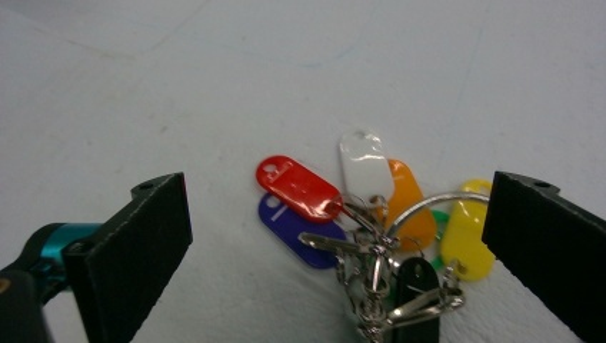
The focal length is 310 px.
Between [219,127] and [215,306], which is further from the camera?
[219,127]

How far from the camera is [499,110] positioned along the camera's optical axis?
0.168 meters

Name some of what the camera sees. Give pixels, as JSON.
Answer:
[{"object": "metal ring", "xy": [429, 207]}]

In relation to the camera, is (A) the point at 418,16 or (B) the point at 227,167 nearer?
(B) the point at 227,167

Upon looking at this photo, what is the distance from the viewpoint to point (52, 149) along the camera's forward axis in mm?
181

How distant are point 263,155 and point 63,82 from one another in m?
0.159

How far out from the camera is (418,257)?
123mm

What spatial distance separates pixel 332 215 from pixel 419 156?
0.057 meters

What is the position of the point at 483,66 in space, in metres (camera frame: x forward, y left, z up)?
(0.185, -0.109, 0.063)

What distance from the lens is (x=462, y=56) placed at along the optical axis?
0.191 metres

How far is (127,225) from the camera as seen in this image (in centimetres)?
6.5

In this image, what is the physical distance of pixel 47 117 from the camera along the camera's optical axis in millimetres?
195

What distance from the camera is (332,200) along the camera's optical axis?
143 mm

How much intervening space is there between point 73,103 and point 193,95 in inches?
3.16

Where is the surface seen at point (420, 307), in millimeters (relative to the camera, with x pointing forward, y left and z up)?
(109, -41, -48)

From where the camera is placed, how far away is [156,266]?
7.4cm

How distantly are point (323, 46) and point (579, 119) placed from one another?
14.9 centimetres

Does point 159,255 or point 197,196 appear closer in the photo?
point 159,255
